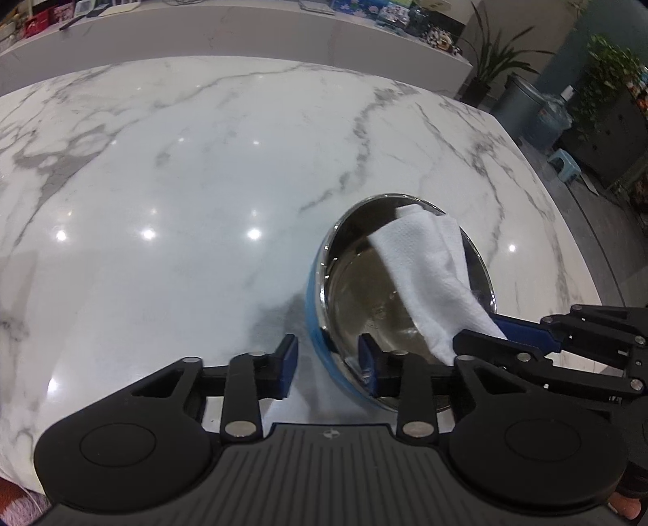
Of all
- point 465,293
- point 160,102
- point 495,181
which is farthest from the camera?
point 495,181

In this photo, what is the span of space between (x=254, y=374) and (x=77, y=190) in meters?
0.275

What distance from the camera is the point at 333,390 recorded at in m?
0.200

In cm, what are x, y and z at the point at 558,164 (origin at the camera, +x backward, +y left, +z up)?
(-168.0, -170.9, 79.0)

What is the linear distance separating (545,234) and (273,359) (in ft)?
1.548

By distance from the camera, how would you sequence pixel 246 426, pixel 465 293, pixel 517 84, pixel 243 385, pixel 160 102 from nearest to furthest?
pixel 246 426, pixel 243 385, pixel 465 293, pixel 160 102, pixel 517 84

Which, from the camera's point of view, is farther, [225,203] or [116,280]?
[225,203]

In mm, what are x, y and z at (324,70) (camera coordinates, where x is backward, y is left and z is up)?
(-438, 10, 343)

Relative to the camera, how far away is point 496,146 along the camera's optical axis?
0.489 metres

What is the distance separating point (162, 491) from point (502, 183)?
0.520m

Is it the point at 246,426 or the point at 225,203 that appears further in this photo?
the point at 225,203

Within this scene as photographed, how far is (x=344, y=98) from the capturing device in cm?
39.8

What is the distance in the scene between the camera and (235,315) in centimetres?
20.6

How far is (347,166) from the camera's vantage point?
31.8 centimetres

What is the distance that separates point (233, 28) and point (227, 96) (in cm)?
108.9

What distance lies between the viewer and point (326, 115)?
0.360m

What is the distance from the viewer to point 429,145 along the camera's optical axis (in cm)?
39.6

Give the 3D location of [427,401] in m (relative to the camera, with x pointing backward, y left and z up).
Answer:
(-0.072, -0.026, -0.035)

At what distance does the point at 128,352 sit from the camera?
6.64 inches

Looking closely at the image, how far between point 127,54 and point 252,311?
1515 millimetres

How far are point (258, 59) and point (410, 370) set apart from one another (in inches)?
20.51

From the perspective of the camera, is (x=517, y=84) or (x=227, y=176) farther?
(x=517, y=84)

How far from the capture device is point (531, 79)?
5.075 ft
